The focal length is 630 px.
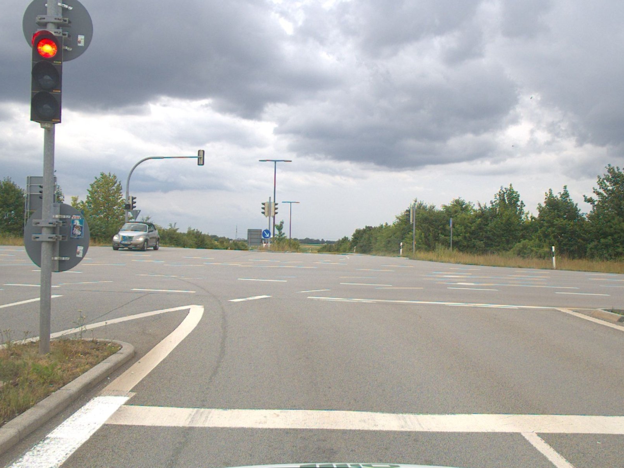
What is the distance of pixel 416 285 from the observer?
17.9 m

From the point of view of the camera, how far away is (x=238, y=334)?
9026 millimetres

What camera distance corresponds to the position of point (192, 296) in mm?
13356

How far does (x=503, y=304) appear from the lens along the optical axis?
13842mm

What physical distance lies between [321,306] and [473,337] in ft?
12.9

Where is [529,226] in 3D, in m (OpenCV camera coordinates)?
(16.00, -0.49, 46.18)

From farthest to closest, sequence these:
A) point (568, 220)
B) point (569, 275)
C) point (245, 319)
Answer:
point (568, 220) → point (569, 275) → point (245, 319)

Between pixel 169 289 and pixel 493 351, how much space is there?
8410 mm

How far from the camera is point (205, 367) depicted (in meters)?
7.06

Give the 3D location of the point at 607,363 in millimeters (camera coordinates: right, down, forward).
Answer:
(3586, 1502, 7625)

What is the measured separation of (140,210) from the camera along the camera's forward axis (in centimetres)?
4789

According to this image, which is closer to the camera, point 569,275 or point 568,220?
point 569,275

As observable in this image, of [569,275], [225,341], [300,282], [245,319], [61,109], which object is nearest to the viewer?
[61,109]

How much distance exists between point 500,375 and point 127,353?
417 centimetres

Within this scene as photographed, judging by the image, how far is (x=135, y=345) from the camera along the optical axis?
25.4ft

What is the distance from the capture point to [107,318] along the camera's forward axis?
1011 centimetres

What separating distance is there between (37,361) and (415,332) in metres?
5.61

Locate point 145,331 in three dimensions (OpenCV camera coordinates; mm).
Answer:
(-2396, 1338, 9098)

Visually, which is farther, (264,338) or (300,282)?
(300,282)

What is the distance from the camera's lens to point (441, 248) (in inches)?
1537

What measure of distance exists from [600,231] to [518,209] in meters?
7.53

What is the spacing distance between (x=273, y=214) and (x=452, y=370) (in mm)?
37031

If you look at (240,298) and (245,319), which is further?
(240,298)
